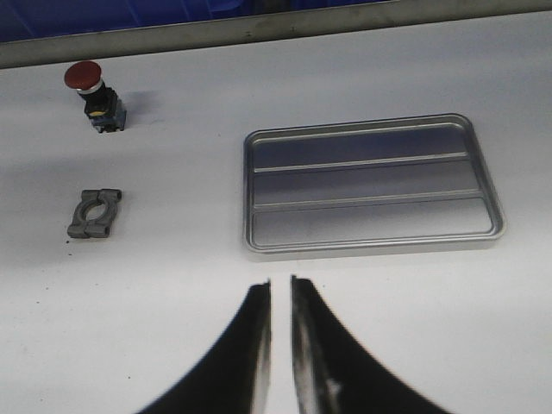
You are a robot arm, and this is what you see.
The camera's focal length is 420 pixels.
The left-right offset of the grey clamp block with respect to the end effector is 0.18 metres to the left.
